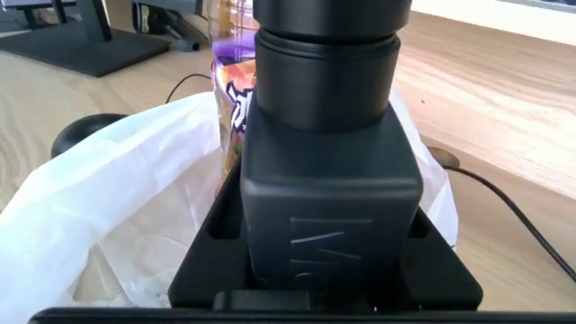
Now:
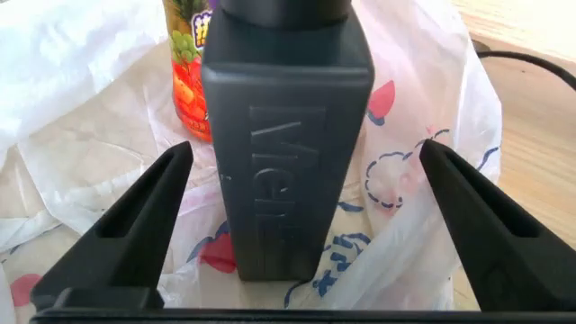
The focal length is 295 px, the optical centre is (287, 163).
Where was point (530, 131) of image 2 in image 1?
[487, 243]
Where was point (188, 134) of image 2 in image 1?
hidden
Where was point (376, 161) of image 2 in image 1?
hidden
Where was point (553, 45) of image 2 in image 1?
[507, 167]
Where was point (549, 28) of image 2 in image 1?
[503, 154]
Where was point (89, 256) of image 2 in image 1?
on the gripper
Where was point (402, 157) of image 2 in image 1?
hidden
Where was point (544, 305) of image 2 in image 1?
on the gripper
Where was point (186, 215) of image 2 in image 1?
hidden
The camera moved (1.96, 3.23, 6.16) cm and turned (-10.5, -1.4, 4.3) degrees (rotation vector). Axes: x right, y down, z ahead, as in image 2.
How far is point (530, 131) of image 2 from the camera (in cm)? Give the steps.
Same point in image 1: (487, 243)
Lens distortion: small
Corrected for the turn = (487, 243) rotated by (10.5, 1.4, -4.3) degrees = (495, 173)
Disparity in y = 173 - 131 = 42 px
Pixels from centre = 173 - 163 = 10 px
Depth = (focal length * move down - pixels from centre * move ahead) / disparity = (295 * 3.23 - 10 * 6.16) / 42 = (952.85 - 61.6) / 42 = 891.25 / 42 = 21.2 cm
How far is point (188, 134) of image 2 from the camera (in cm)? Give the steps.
Same point in image 1: hidden, so can't triangulate
Estimated depth ~ 18.2 cm
